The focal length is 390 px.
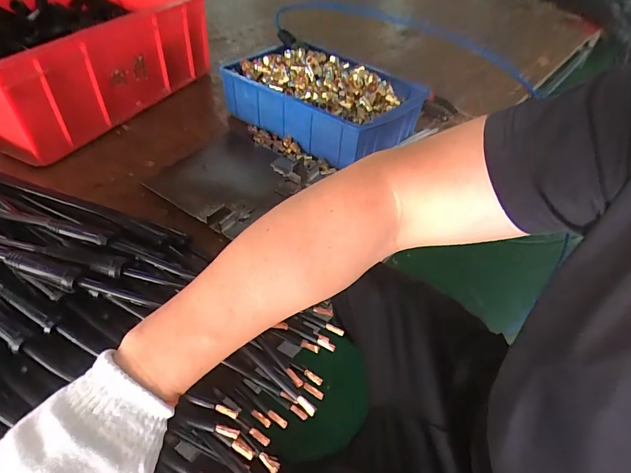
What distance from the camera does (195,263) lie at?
0.427m

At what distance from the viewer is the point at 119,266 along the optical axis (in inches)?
14.05

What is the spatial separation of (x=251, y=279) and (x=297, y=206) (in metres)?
0.068

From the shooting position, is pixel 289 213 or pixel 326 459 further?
pixel 326 459

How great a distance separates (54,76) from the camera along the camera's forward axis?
1.700ft

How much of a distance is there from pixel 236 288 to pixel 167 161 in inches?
14.42

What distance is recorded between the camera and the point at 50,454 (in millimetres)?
237

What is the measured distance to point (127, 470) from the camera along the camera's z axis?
0.838 feet

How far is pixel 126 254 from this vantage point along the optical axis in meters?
0.370

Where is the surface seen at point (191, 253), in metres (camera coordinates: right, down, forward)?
(-0.140, 0.019, 0.438)

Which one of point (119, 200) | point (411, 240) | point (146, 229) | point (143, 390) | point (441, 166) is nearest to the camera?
point (143, 390)

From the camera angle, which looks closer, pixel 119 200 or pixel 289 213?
pixel 289 213

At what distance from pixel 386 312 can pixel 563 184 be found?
44.0cm

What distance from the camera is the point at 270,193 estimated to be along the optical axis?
1.736ft

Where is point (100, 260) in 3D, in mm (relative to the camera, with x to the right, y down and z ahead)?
(-199, 22, 358)

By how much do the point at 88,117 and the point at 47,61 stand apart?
9.7 cm

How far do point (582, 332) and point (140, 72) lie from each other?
27.52 inches

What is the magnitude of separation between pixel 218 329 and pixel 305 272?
0.255ft

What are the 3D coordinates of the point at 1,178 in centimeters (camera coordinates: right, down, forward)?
(-40.2, -7.4, 49.7)

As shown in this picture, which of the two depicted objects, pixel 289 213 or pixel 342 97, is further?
pixel 342 97

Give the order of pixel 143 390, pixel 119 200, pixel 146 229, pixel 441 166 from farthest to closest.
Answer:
1. pixel 119 200
2. pixel 146 229
3. pixel 441 166
4. pixel 143 390

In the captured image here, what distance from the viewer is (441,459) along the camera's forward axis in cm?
46.1

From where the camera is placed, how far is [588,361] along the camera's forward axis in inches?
10.12
